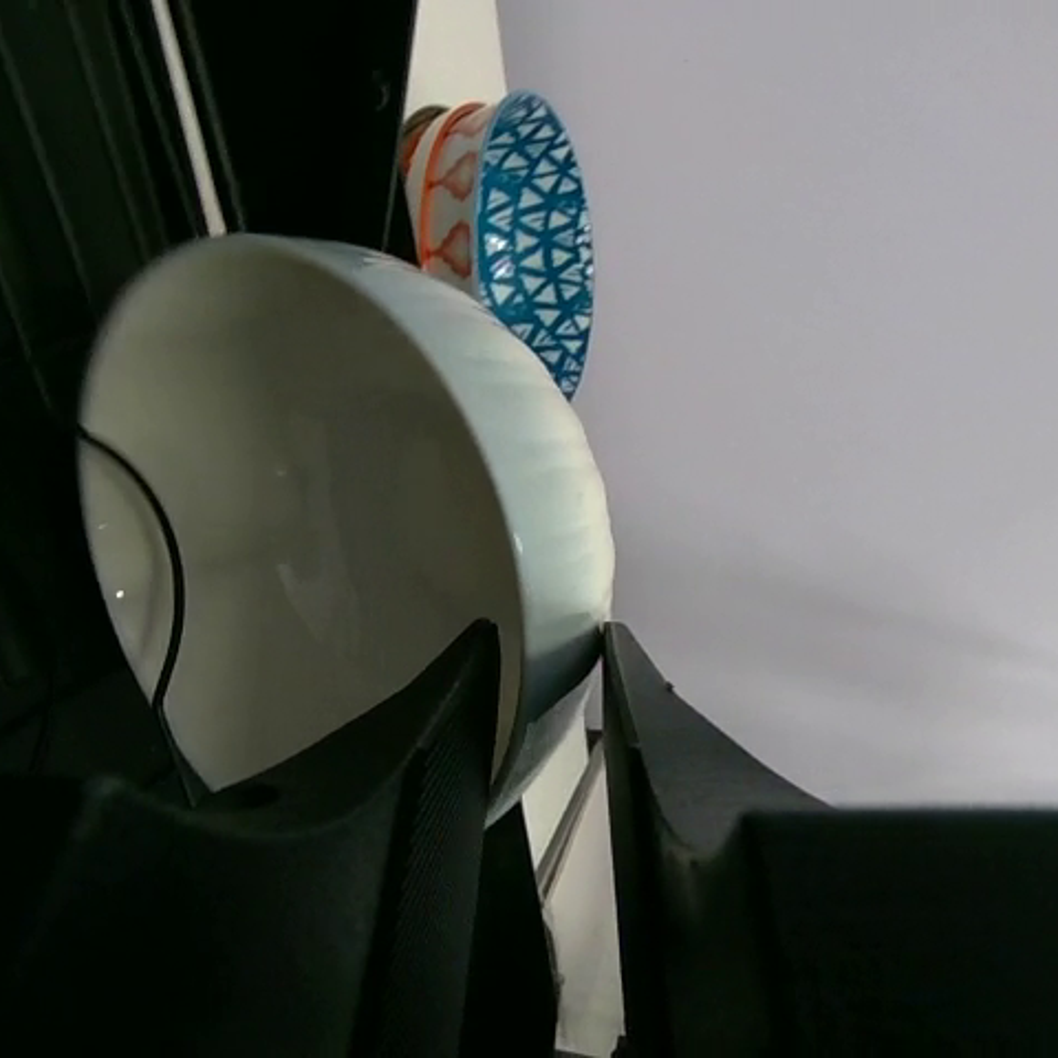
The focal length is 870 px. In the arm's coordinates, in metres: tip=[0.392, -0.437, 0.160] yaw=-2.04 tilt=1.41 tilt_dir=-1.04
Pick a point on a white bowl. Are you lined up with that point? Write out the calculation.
White bowl: pixel (371, 468)
Spot straight below the gripper: (20, 627)
Offset right in the picture ≈ 0.020 m
Offset up in the picture ≈ 0.035 m
Picture right, in the arm's axes = (cos(yaw), sin(yaw)) = (cos(-2.04), sin(-2.04)) = (-0.452, -0.892)
Picture up, in the arm's axes = (-sin(yaw), cos(yaw)) = (0.892, -0.452)
Move = offset right × picture right + offset up × picture up = 0.020 × (-0.452, -0.892) + 0.035 × (0.892, -0.452) = (0.022, -0.034) m
Goal = tip + move = (0.392, -0.437) + (0.022, -0.034) = (0.414, -0.471) m
Distance to move = √(0.022² + (-0.034)²) = 0.040 m
Lined up (within 0.02 m)? 0.040 ≥ 0.02, so no
